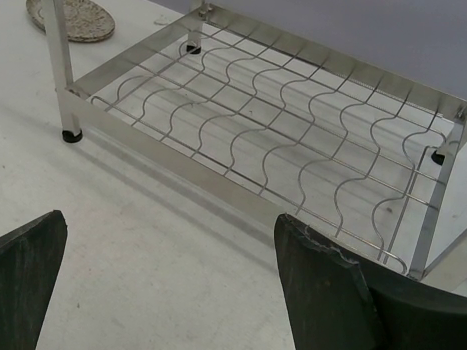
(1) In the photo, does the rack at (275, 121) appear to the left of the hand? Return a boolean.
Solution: False
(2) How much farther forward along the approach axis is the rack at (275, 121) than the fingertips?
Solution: Estimated 30.1cm.
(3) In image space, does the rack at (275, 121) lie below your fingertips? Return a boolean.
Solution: False.
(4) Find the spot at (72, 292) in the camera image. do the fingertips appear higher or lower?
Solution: In the camera image, the fingertips appear higher than the spot at (72, 292).
